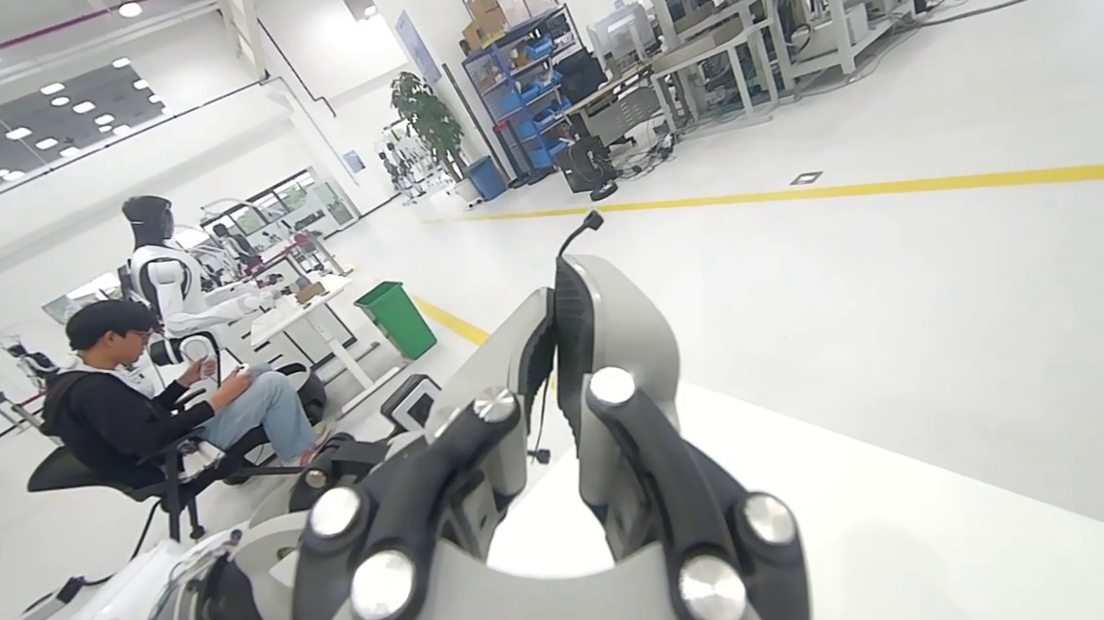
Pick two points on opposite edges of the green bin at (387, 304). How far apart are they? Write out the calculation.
Actual size ~ 48.8 cm
Opposite edges: (373, 288), (429, 348)
Size in the image = sqrt((429 - 373)**2 + (348 - 288)**2) = 82 px
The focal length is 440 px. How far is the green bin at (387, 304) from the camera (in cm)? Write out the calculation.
Depth = focal length * actual size / size in the image = 440 * 48.8 / 82 = 261.9 cm
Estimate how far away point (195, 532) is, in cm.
202.7
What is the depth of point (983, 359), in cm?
105.1
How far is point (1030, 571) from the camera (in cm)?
26.2
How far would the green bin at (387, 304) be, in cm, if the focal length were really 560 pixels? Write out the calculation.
Depth = focal length * actual size / size in the image = 560 * 48.8 / 82 = 333.3 cm
